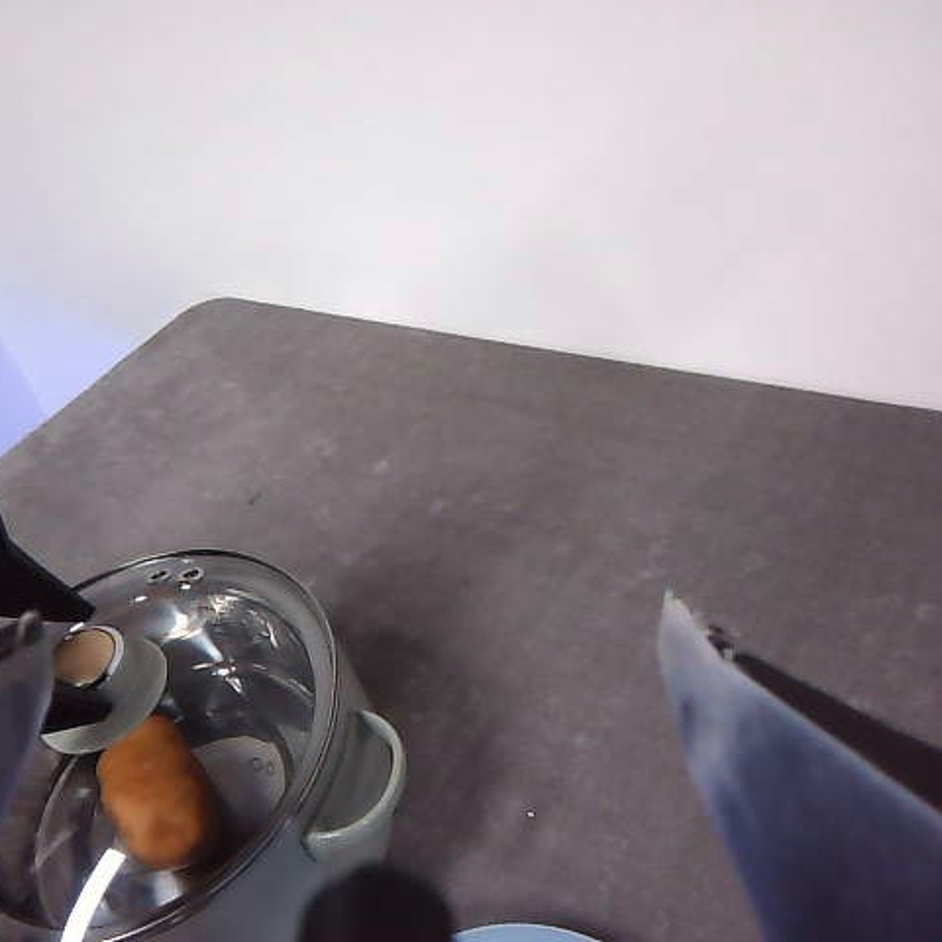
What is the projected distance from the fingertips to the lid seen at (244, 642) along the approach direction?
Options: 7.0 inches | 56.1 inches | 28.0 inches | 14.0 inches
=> 14.0 inches
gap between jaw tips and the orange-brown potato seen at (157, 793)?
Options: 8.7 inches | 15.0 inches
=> 15.0 inches
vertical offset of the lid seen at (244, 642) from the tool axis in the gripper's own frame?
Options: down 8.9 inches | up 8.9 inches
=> down 8.9 inches
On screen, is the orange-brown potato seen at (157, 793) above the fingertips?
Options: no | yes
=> no
